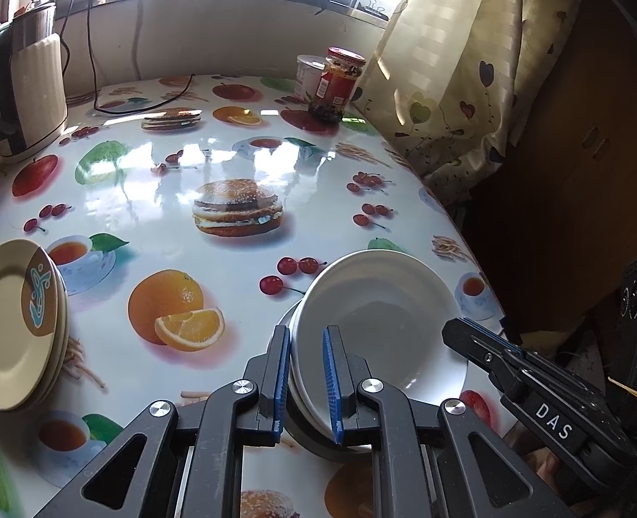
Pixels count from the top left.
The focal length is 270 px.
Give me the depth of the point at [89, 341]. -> 0.146 m.
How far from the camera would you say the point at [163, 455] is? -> 0.046 m.
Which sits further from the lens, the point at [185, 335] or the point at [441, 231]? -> The point at [441, 231].
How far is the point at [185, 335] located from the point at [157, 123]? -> 0.321 m.
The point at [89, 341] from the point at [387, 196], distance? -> 0.378 m.
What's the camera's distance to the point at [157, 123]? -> 0.312 m.
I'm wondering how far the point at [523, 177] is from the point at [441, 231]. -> 0.725 m.
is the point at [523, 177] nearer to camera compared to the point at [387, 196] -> No.
